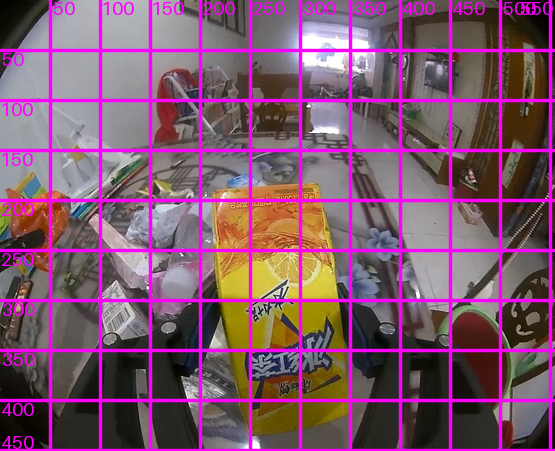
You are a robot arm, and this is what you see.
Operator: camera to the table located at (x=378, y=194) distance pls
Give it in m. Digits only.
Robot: 0.390
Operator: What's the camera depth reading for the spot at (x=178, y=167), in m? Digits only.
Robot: 0.505
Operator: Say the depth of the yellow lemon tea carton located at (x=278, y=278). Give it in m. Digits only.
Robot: 0.096
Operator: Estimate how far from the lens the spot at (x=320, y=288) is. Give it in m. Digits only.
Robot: 0.096
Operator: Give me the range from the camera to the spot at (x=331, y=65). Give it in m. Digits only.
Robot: 3.937
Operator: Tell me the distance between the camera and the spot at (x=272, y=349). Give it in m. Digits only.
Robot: 0.085
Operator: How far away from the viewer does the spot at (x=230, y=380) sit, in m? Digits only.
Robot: 0.152
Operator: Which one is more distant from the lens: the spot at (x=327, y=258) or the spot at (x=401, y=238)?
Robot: spot at (x=401, y=238)
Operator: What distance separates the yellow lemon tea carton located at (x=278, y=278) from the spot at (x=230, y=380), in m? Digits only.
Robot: 0.130
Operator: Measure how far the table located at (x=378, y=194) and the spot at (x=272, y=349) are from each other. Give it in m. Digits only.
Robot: 0.389
